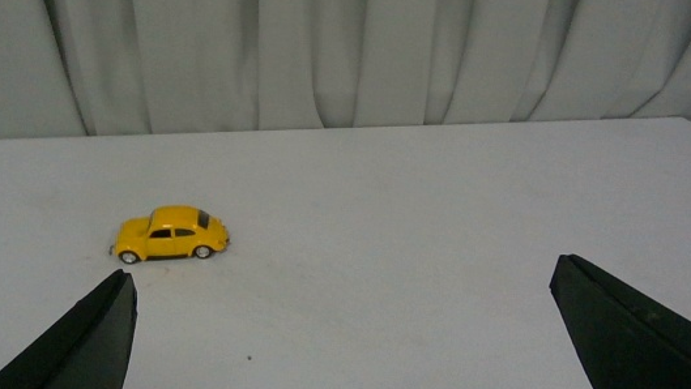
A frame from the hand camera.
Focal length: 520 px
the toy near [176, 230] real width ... 1.9 in
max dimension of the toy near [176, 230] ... 3.9 in
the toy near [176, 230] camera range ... 18.1 in
